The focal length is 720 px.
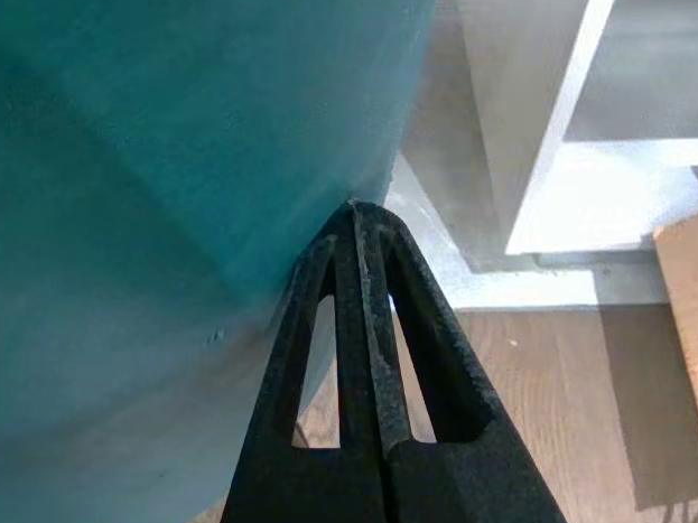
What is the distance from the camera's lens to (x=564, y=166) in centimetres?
85.2

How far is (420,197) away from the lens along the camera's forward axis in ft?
3.198

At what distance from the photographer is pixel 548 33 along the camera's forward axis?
635 millimetres

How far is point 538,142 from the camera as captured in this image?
67.2 centimetres

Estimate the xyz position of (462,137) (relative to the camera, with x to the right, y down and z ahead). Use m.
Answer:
(0.156, -0.177, 1.028)

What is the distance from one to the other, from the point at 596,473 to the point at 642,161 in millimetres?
360

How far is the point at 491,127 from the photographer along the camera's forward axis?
0.893 m

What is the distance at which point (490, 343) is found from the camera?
0.854 m

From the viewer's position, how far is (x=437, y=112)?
41.42 inches

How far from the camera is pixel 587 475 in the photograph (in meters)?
0.780

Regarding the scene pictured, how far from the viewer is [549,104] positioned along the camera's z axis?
2.087 feet

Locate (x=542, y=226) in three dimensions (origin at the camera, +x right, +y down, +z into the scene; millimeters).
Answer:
(209, -39, 802)

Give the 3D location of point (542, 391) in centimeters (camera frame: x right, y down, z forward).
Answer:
(21.6, 14.7, 83.0)

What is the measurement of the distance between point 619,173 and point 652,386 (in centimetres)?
24.7
